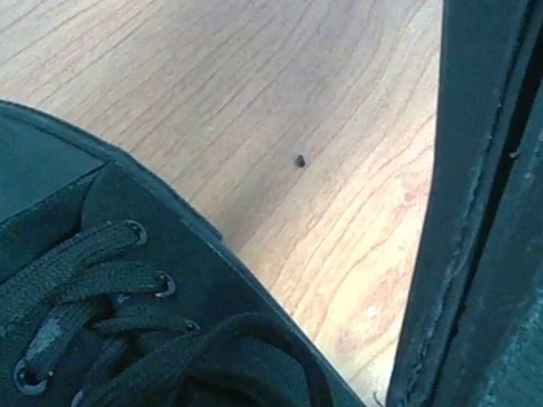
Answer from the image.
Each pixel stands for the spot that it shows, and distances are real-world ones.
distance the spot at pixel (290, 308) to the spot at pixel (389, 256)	4.5 centimetres
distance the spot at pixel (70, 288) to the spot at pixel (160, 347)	2.8 centimetres
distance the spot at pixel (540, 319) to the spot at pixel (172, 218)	12.5 centimetres
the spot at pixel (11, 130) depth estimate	17.0 centimetres
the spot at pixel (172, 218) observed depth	17.7 centimetres
